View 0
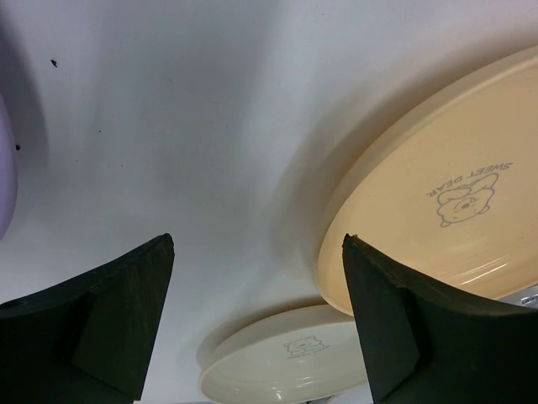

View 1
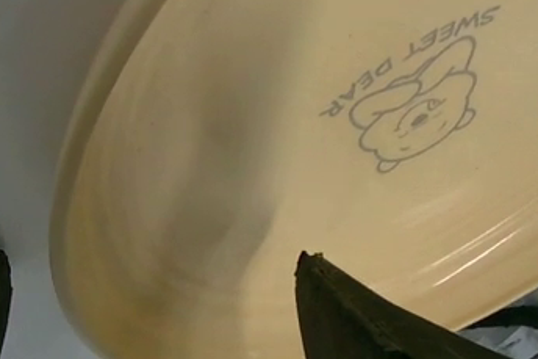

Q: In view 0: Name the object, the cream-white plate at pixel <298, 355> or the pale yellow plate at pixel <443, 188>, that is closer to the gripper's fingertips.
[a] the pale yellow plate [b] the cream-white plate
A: a
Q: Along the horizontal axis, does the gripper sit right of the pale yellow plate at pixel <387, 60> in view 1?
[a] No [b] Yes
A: a
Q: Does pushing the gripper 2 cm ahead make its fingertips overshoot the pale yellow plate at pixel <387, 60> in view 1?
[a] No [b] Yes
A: a
